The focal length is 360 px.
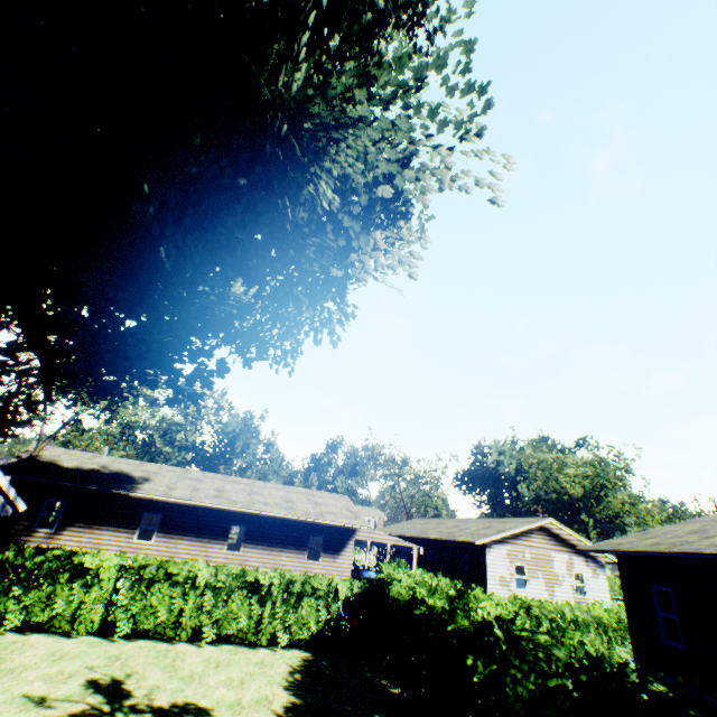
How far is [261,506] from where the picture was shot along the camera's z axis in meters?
22.6

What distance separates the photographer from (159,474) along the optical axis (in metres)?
24.4

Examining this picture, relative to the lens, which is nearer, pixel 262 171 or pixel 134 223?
pixel 262 171

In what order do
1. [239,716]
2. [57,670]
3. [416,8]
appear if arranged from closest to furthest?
[416,8] < [239,716] < [57,670]

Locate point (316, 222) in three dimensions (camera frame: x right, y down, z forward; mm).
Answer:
(-1186, -3841, 10117)

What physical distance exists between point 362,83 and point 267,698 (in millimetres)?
12922

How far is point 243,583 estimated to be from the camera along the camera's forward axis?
12.6 m

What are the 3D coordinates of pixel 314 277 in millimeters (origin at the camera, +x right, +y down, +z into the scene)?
(-1214, -2228, 9836)

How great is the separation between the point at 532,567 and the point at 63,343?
29.6 meters

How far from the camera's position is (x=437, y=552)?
29.5 meters

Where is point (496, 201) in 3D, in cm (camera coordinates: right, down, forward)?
(385, -438, 998)

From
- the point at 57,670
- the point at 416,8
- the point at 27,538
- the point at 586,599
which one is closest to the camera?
the point at 416,8

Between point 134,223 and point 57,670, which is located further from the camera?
point 57,670

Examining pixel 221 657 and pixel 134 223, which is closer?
pixel 134 223

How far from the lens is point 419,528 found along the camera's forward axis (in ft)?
115

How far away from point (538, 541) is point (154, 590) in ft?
80.7

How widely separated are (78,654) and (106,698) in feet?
9.82

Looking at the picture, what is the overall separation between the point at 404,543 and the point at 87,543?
62.9 ft

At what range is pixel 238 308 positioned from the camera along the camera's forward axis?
14680 millimetres

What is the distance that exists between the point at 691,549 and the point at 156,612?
15671 mm

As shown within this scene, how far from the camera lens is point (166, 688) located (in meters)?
8.55

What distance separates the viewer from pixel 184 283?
30.1 feet

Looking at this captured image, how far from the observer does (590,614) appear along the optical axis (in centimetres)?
1630
